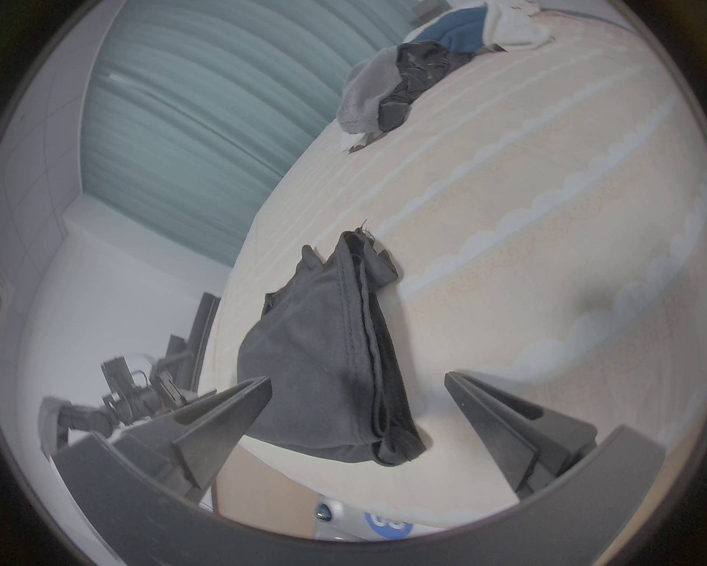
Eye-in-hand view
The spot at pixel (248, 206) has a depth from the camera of 171 centimeters.
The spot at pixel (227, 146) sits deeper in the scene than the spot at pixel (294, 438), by 105 centimeters.
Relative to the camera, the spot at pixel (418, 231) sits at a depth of 15 centimeters.
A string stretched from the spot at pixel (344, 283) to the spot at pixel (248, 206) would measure 204 centimeters.
